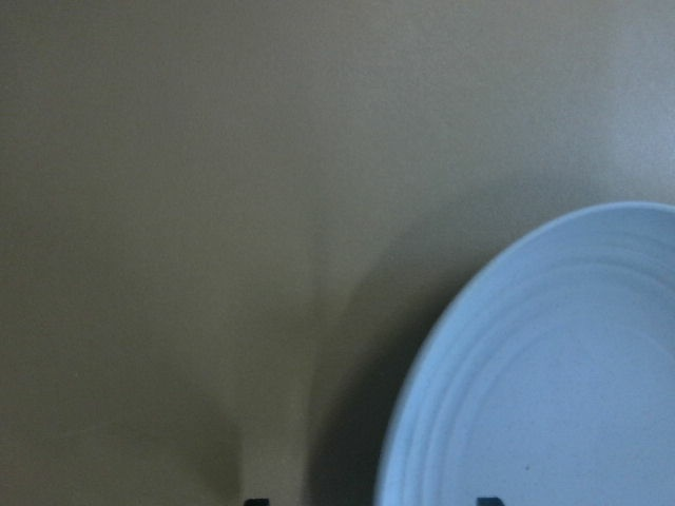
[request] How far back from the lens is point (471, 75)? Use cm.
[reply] 20.1 centimetres
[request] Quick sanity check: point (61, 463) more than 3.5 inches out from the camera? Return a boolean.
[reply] True
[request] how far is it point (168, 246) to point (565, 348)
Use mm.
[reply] 158 millimetres
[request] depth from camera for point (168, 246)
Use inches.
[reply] 6.2 inches
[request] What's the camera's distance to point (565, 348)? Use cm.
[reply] 19.9 centimetres
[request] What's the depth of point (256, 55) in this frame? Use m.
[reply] 0.172 metres
